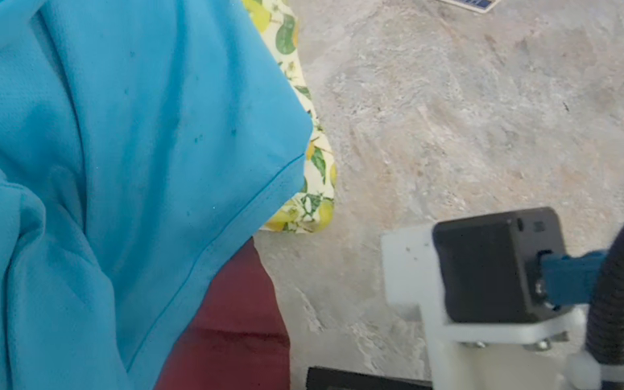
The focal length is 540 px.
Input: What's the length of the vector from the spot at <602, 104> to the spot at <428, 70> (inches)? Use a full sentence.
Output: The spot at <428, 70> lies at a distance from the spot at <602, 104> of about 7.3 inches.
Input: From where this photo was taken, how far away is the spot at <468, 74> (inches)? Use a full sentence.
Output: The spot at <468, 74> sits 19.5 inches from the camera.
Input: Which is the more distant of the spot at <39, 281> and the spot at <352, 63>? Use a full sentence.
Output: Between the spot at <352, 63> and the spot at <39, 281>, the one that lies farther from the camera is the spot at <352, 63>.
Input: What's the distance from my viewpoint to the spot at <219, 155> (inches)? Use a full sentence.
Output: The distance between the camera and the spot at <219, 155> comes out to 10.9 inches.
Input: Which of these is closer to the viewer: the spot at <428, 70> or the spot at <434, 233>? Use a full sentence.
Output: From the camera's viewpoint, the closer of the spot at <428, 70> and the spot at <434, 233> is the spot at <434, 233>.
